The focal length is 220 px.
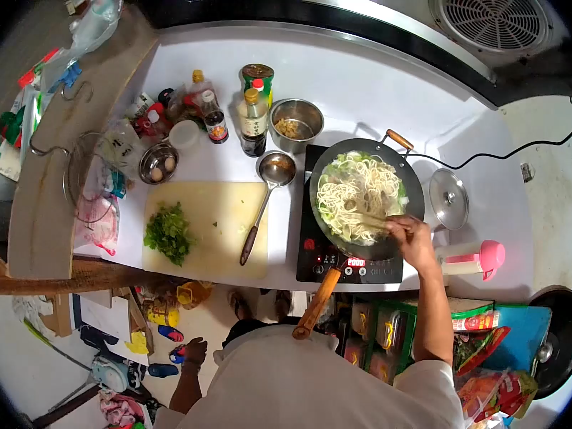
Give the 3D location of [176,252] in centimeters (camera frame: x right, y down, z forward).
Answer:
(-32.4, 11.2, 58.6)

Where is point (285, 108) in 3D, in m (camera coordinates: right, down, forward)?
(-0.003, -0.339, 0.643)

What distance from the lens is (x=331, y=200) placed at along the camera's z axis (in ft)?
1.919

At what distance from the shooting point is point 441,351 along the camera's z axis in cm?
27.5

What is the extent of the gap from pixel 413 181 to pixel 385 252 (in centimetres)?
22.8

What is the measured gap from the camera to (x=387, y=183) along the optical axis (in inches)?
23.71

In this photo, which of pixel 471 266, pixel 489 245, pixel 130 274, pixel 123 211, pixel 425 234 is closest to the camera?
pixel 425 234

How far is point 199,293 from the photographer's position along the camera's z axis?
3.914ft

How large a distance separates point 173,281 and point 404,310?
1125 millimetres

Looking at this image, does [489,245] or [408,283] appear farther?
[408,283]

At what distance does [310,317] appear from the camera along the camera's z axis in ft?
1.410

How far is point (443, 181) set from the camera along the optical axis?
0.647m

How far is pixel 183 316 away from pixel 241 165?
1143mm

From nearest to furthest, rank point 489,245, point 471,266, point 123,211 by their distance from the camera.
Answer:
point 489,245 → point 471,266 → point 123,211

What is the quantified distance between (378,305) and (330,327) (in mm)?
507

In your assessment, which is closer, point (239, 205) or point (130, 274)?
point (239, 205)

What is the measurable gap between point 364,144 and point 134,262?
825mm

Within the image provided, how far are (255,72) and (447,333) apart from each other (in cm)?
79.7

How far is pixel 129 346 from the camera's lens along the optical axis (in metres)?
0.958

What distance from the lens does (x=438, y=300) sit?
12.83 inches

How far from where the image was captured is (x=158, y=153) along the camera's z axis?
2.164ft

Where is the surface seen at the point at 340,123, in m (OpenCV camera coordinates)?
(0.208, -0.352, 0.779)

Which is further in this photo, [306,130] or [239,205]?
[306,130]
